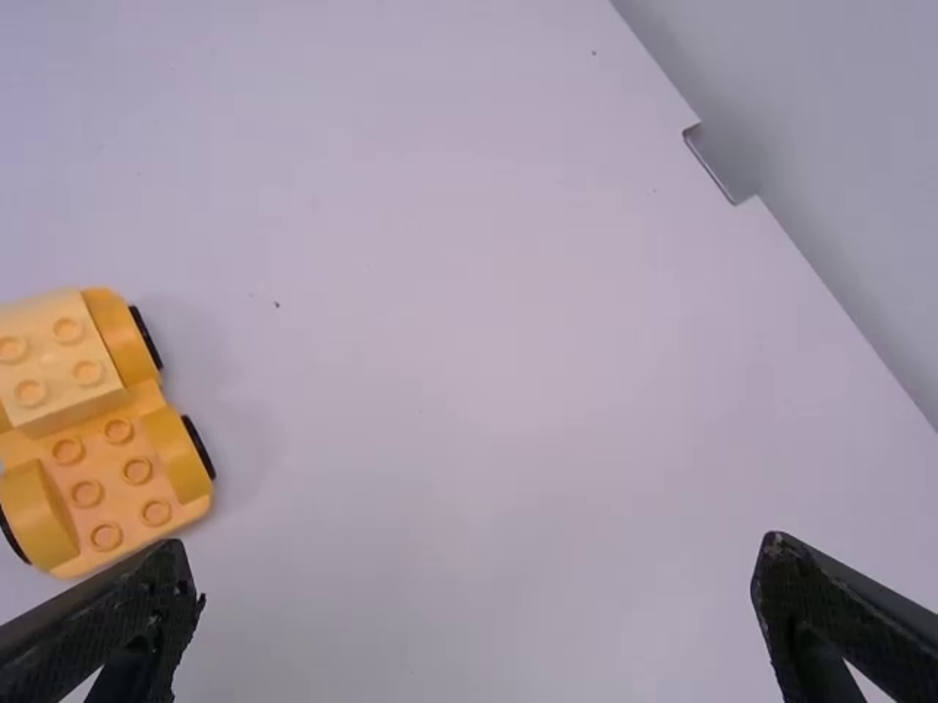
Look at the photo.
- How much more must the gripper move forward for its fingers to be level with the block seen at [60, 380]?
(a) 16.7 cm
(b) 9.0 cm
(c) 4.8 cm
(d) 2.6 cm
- b
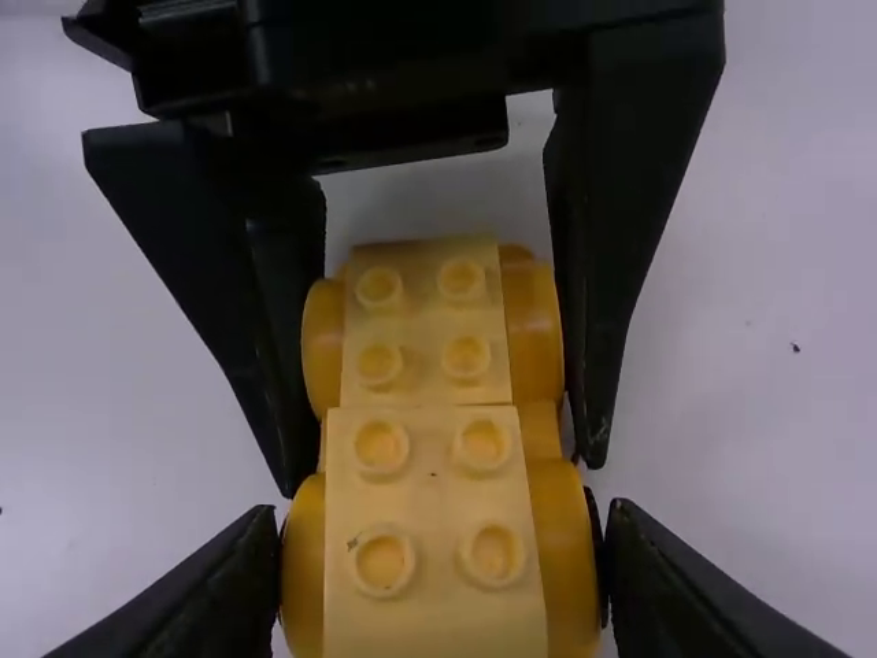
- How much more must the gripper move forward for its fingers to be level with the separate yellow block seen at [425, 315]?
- 2.6 cm.
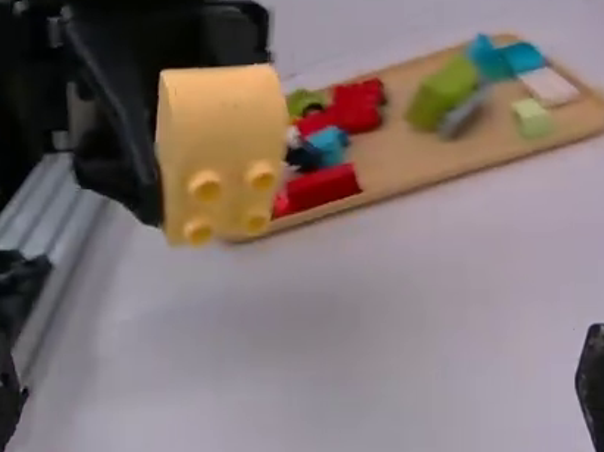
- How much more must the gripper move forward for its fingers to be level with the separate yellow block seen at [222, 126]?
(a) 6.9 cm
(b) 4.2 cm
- a
